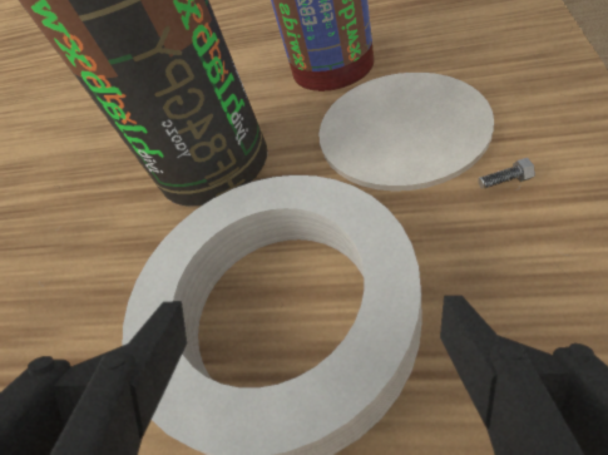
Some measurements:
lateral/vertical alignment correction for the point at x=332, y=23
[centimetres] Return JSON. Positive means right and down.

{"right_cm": 1.3, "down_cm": -9.5}

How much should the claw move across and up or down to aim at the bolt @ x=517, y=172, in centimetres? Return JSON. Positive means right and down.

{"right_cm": 9.4, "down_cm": -2.4}

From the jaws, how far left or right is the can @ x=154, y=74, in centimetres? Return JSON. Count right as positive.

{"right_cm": -6.2}

